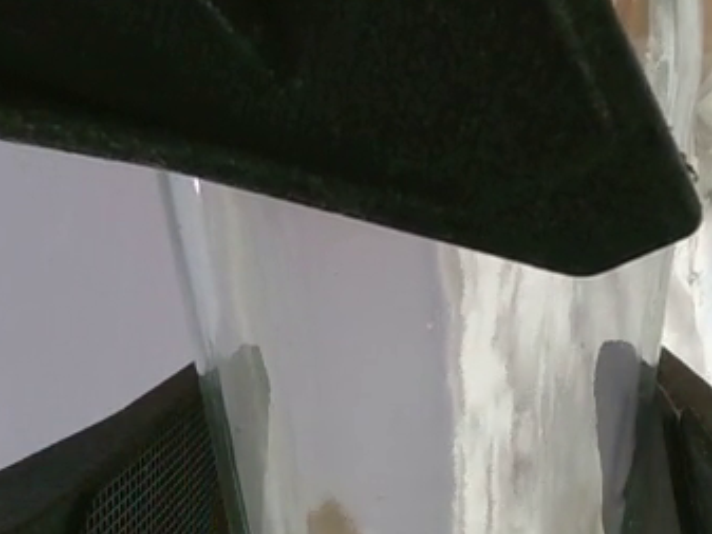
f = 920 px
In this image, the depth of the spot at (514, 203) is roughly 3.0 in.
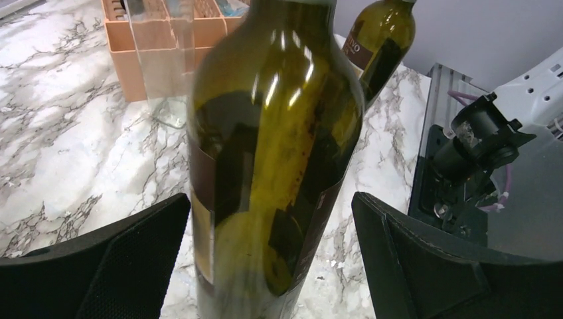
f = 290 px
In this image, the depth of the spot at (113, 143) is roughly 15.2 in.
